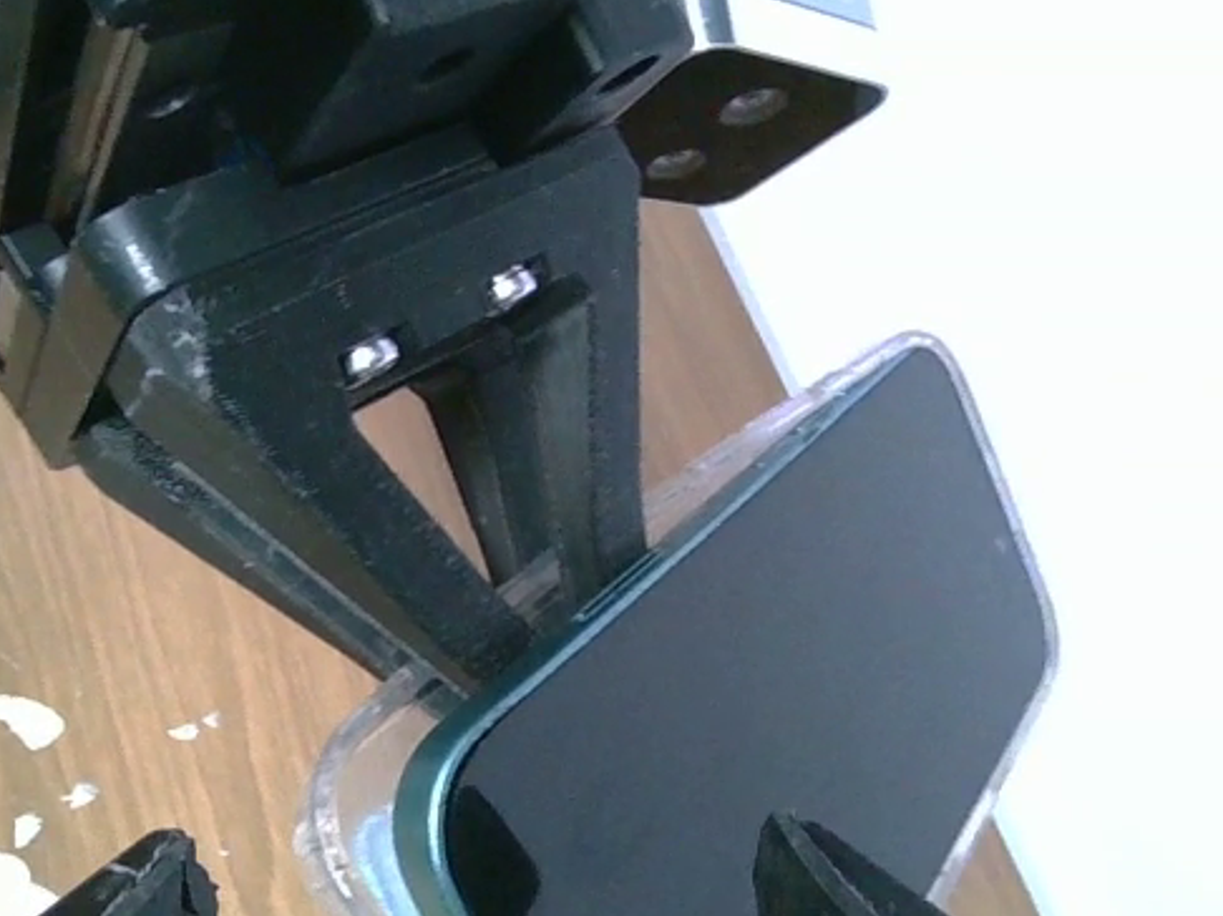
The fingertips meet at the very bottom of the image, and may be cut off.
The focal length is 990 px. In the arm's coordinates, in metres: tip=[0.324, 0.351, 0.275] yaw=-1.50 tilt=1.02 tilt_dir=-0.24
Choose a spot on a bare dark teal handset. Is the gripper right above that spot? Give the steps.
Bare dark teal handset: at (826, 653)
Where the gripper would land: (487, 880)
Gap right in the image ≈ 0.060 m
Gap up in the image ≈ 0.037 m
Image right, in the arm's axes = (cos(yaw), sin(yaw)) = (cos(-1.50), sin(-1.50)) = (0.071, -0.997)
Image up, in the arm's axes = (-sin(yaw), cos(yaw)) = (0.997, 0.071)
Move = gap right · image right + gap up · image up = 0.060 · (0.071, -0.997) + 0.037 · (0.997, 0.071) = (0.041, -0.057) m
Target = tip + move = (0.324, 0.351) + (0.041, -0.057) = (0.365, 0.294) m
Distance to move = √(0.041² + (-0.057)²) = 0.070 m
Lined up (within 0.02 m)? 0.070 ≥ 0.02, so no
